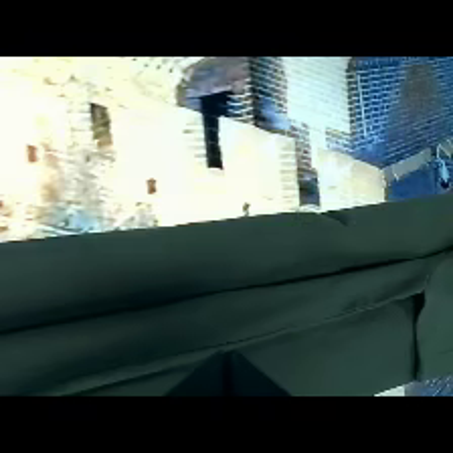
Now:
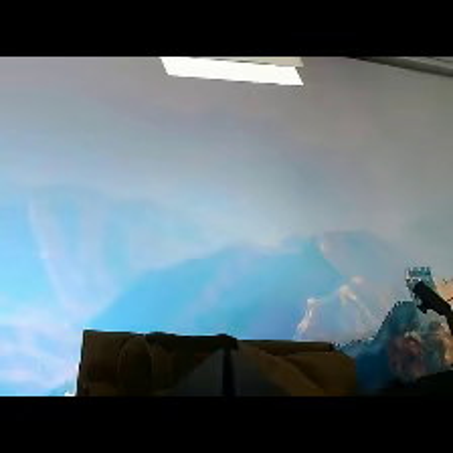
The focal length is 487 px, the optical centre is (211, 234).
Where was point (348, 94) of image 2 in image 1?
out of view
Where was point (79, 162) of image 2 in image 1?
out of view
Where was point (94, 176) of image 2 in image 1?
out of view
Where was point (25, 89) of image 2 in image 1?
out of view
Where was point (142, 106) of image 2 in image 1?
out of view
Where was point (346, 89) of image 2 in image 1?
out of view
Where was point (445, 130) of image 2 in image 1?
out of view
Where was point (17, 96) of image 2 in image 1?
out of view
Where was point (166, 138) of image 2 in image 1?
out of view
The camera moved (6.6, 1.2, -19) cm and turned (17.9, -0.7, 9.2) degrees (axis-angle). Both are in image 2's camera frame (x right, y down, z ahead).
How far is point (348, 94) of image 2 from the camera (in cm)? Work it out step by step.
In image 1: out of view, so can't triangulate
Estimated depth: about 79.3 cm
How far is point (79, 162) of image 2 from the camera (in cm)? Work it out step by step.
In image 1: out of view, so can't triangulate
Estimated depth: about 54.2 cm
